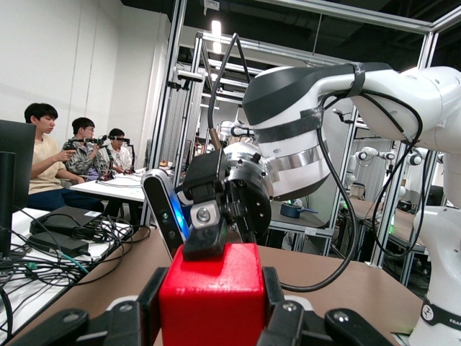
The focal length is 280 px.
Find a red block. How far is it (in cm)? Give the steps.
Position in the image: (212, 297)
Edges: (160, 294), (264, 294)
Size in the image = 264 − 160 = 104 px
Physical size ≈ 4.7 cm
Depth = focal length × physical size ÷ size in the image = 280 × 4.7 ÷ 104 = 12.7 cm
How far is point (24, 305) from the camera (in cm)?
65.9
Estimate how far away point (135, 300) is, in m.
0.120
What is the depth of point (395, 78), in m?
0.417
